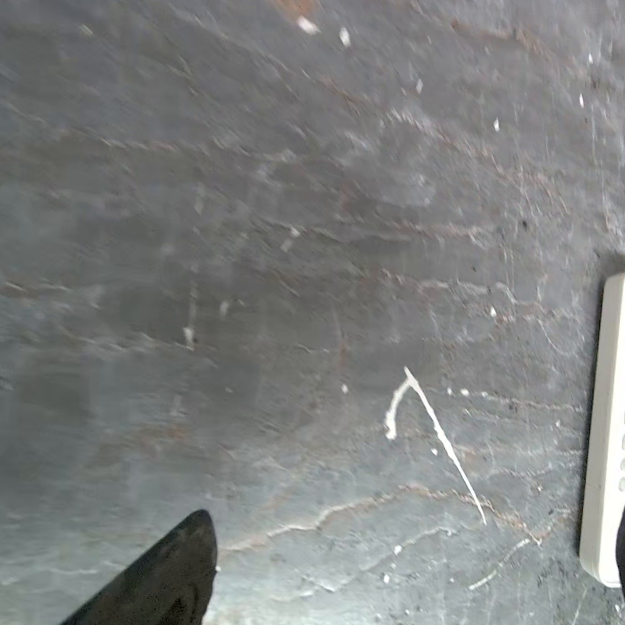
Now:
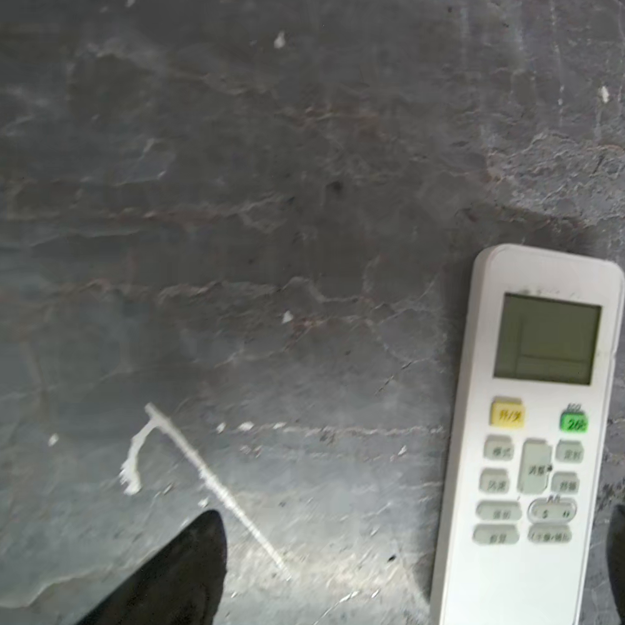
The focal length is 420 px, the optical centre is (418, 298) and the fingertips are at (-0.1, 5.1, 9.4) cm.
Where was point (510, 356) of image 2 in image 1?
out of view
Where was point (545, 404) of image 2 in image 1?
out of view
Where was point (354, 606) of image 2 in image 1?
[526, 552]
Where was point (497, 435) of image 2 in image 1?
out of view
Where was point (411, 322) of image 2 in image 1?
[564, 325]
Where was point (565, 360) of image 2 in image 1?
out of view
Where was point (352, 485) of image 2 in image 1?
[528, 447]
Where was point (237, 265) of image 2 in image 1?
[466, 270]
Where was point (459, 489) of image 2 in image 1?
[609, 447]
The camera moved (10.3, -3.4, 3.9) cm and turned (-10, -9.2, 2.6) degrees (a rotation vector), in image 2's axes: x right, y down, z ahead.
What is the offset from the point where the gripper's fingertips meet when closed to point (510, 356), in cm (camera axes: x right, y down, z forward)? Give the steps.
Same point in image 1: out of view, so can't triangulate
Estimated depth ≈ 14.2 cm
Right of the camera ≈ 3.1 cm
Down from the camera ≈ 1.8 cm
From the fingertips = (right, down, depth) - fingertips = (3.1, 1.8, 14.2) - (-0.1, 5.1, 9.4) = (3.2, -3.3, 4.8) cm
Between the fingers? no
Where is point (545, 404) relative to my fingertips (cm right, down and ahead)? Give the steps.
Same point in image 1: out of view, so can't triangulate
Estimated depth ≈ 14.6 cm
Right of the camera ≈ 4.4 cm
Down from the camera ≈ 3.4 cm
From the fingertips = (right, down, depth) - fingertips = (4.4, 3.4, 14.6) - (-0.1, 5.1, 9.4) = (4.5, -1.7, 5.2) cm
Between the fingers? no
